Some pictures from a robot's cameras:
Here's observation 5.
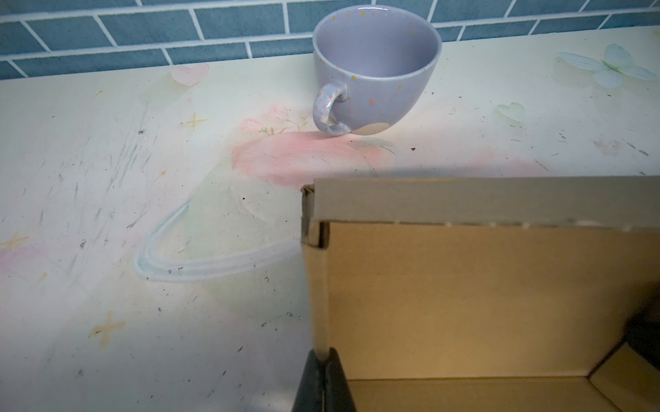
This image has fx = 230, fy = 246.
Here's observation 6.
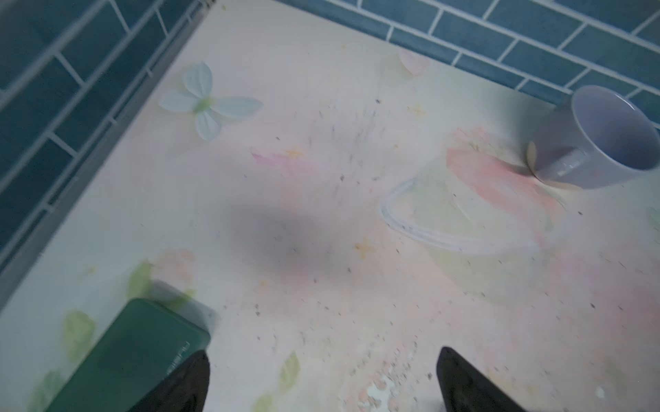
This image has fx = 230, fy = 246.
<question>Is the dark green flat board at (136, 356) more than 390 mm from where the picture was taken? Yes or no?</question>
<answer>No.</answer>
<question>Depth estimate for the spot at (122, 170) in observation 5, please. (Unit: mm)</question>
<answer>Approximately 253 mm.</answer>
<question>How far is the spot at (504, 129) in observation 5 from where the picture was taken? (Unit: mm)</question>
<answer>Approximately 275 mm.</answer>
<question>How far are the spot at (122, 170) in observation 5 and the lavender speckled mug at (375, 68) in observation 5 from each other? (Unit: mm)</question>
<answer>Approximately 308 mm.</answer>
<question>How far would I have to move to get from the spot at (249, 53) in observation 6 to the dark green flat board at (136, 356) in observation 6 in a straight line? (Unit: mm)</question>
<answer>Approximately 361 mm.</answer>
